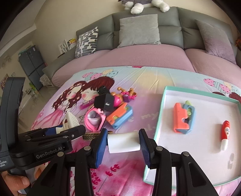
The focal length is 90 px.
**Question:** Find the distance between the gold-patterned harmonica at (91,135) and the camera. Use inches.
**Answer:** 8.2 inches

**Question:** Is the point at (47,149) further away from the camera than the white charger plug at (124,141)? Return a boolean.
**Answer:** False

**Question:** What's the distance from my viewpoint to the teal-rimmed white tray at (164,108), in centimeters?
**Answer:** 21.8 centimeters

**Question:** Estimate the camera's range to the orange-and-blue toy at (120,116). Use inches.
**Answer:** 8.8 inches

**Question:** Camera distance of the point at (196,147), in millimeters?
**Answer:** 132 millimeters

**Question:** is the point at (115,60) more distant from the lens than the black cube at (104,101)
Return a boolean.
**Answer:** True

